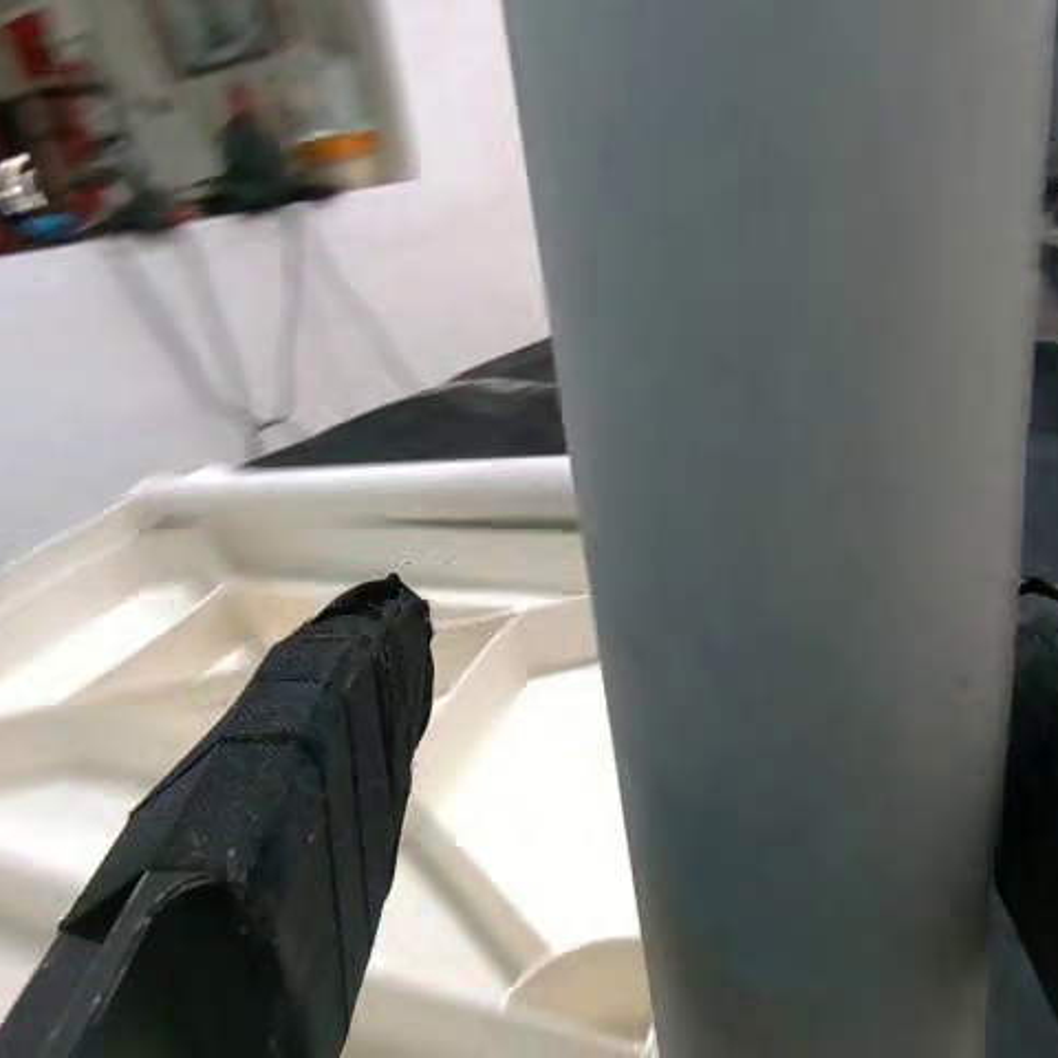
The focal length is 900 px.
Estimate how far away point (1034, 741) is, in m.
0.078
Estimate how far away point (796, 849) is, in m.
0.072
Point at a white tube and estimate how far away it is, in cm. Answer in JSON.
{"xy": [785, 192], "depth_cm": 5.5}
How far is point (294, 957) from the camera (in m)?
0.065
